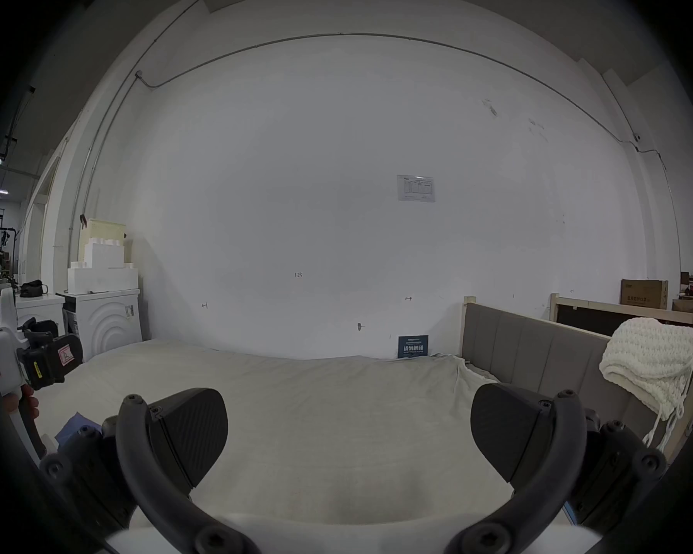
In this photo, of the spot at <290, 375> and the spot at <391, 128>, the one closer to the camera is the spot at <290, 375>.
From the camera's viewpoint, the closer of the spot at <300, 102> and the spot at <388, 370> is the spot at <388, 370>.
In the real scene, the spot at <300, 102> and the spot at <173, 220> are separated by 1226 mm, point to point.
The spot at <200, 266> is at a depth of 1229 mm.
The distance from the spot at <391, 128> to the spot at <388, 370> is 1422 mm.
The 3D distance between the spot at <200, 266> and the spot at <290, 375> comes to 918 mm.
